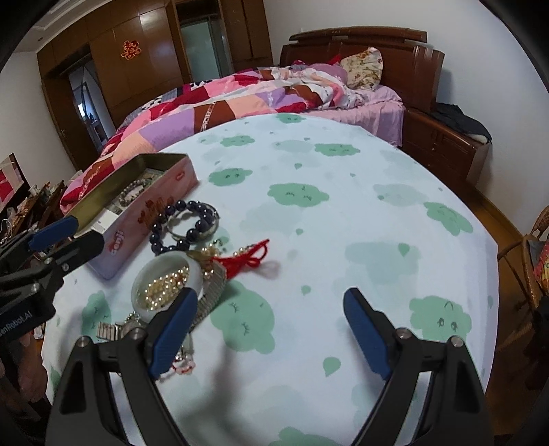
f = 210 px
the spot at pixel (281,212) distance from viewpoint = 222 millimetres
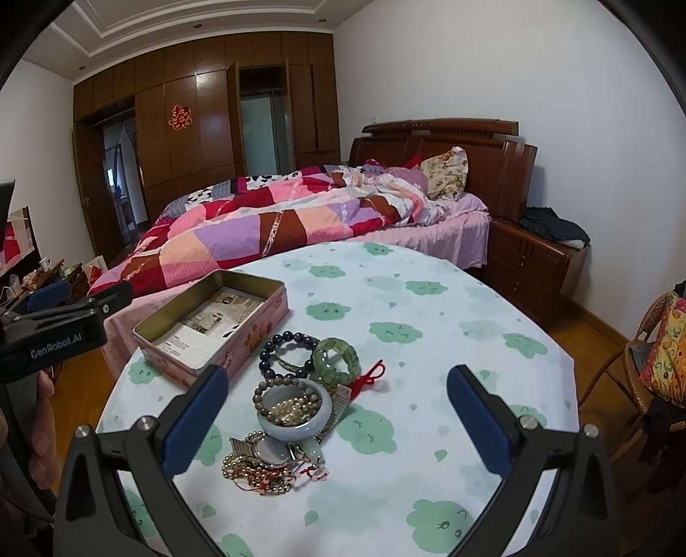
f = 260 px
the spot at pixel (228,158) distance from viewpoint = 2760 millimetres
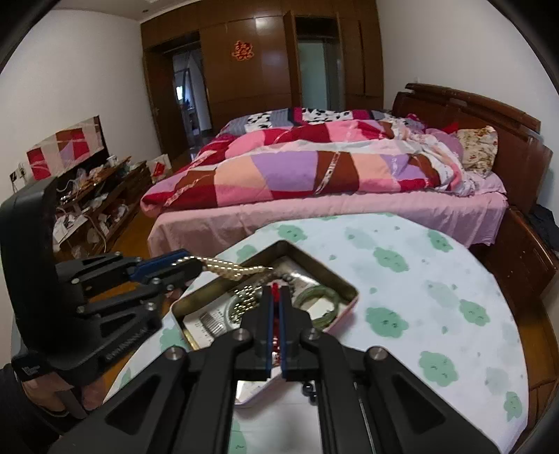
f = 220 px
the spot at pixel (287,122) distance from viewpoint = 1581 millimetres
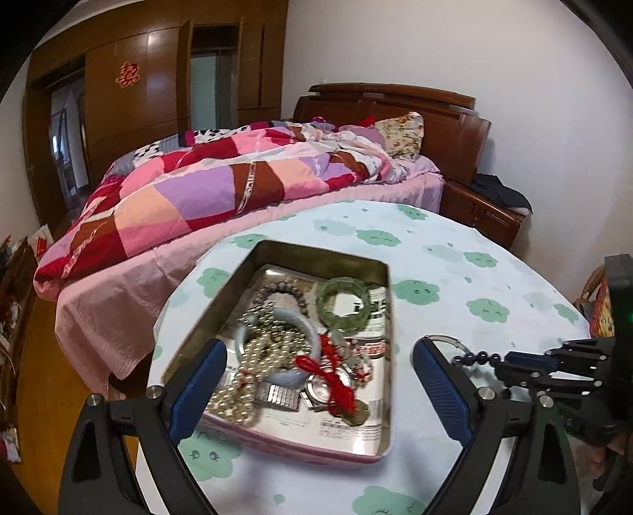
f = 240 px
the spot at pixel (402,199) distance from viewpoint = 1098 millimetres
